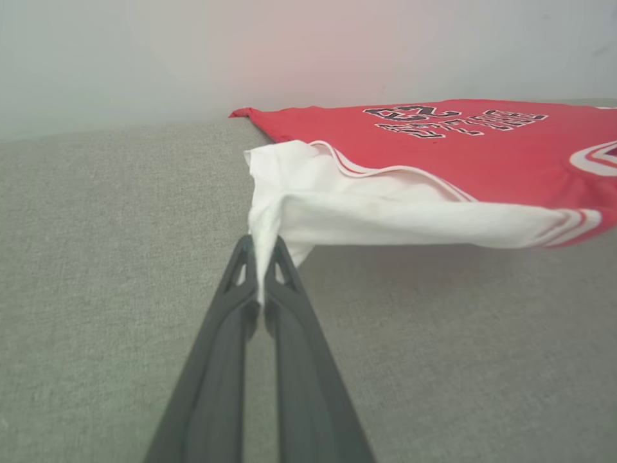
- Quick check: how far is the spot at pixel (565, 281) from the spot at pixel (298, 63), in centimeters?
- 41.1 cm
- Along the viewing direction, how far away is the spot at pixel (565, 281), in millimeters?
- 239 mm
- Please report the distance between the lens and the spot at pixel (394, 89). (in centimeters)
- 54.9 cm
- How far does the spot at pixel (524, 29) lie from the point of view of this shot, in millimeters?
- 539 mm
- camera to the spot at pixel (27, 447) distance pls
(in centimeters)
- 13.0 cm
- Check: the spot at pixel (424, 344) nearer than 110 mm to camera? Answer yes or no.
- No
